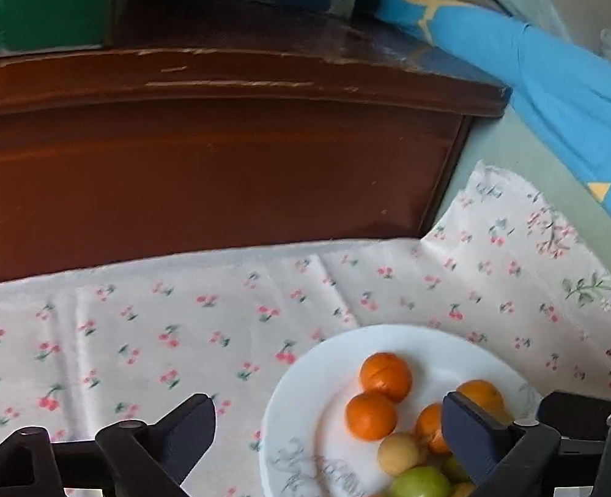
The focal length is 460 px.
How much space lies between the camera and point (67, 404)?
0.745ft

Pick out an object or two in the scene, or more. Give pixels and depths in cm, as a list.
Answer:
- wooden cabinet (169, 173): 28.6 cm
- cherry-print cloth (83, 332): 26.8 cm

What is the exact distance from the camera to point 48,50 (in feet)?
0.635

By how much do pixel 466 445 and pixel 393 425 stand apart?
0.131m

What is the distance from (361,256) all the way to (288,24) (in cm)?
20.6

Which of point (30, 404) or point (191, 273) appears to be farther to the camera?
point (191, 273)

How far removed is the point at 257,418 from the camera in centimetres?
25.1

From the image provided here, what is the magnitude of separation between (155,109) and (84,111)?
0.042 metres

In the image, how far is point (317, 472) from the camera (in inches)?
8.71

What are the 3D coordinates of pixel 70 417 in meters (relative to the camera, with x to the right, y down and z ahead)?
(-0.135, 0.092, 0.221)

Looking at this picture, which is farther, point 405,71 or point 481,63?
point 481,63

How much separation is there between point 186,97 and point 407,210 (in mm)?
233

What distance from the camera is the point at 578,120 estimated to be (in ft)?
0.948

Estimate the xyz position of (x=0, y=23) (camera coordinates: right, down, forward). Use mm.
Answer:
(-155, -117, 173)

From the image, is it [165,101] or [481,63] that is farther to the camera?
[481,63]

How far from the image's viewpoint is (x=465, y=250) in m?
0.394

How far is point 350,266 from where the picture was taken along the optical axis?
374mm

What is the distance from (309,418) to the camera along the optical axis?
0.246 meters
